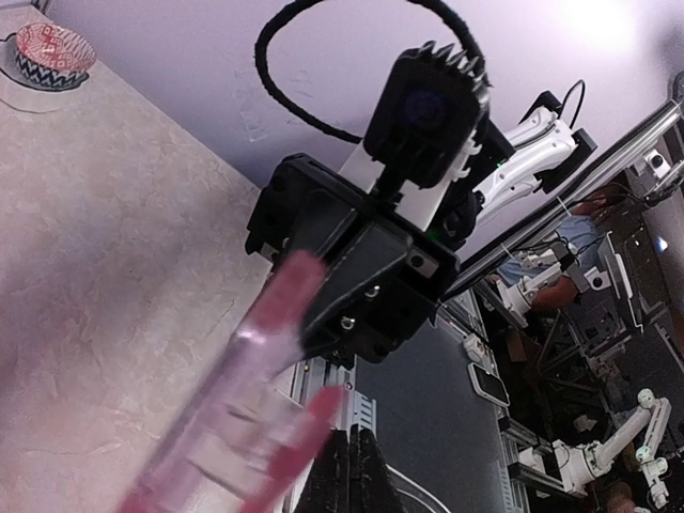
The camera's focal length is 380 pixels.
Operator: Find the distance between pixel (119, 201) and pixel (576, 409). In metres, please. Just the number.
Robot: 3.17
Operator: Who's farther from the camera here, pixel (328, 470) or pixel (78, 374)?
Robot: pixel (78, 374)
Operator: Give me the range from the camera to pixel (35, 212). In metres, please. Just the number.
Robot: 0.27
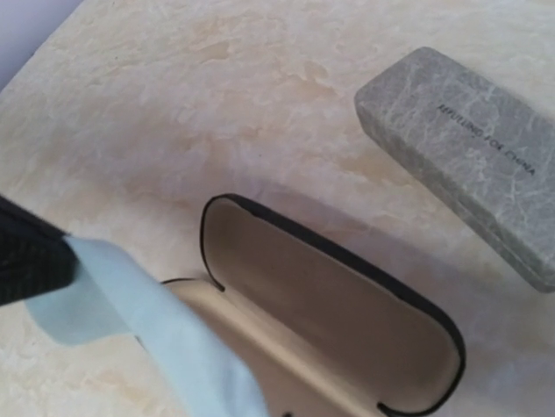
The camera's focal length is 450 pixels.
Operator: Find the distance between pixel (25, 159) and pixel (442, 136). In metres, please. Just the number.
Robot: 0.40
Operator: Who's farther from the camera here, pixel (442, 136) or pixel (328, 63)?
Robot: pixel (328, 63)
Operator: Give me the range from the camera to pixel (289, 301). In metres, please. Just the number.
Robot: 0.23
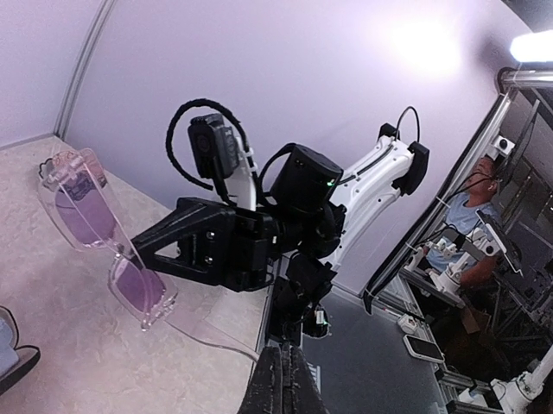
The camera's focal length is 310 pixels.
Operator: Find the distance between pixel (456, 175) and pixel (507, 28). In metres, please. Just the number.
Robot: 0.44
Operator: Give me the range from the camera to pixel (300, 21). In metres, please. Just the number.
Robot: 0.61
